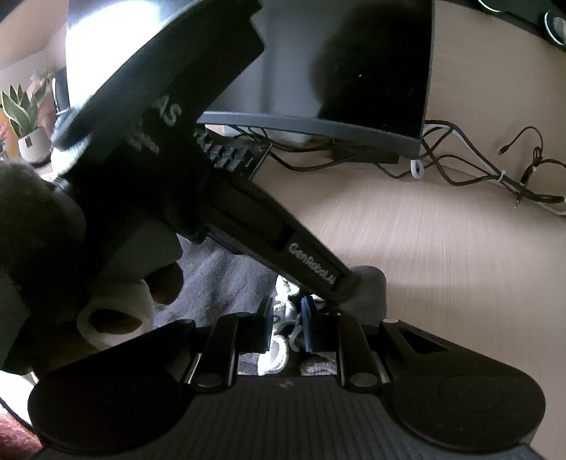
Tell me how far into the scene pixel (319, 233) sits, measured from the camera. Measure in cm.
26.1
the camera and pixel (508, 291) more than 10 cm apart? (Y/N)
Y
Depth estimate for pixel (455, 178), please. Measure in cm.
34.2
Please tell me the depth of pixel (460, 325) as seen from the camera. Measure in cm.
17.5
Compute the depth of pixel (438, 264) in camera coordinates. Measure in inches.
8.8
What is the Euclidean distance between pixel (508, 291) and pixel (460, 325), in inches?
3.3
